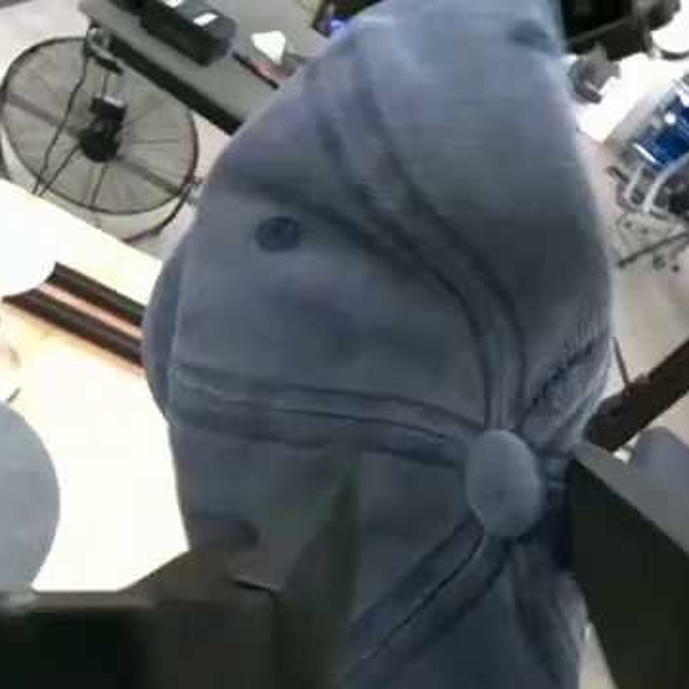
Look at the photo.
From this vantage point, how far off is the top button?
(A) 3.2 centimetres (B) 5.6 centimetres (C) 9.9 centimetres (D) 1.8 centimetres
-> C
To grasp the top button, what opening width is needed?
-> 1.3 centimetres
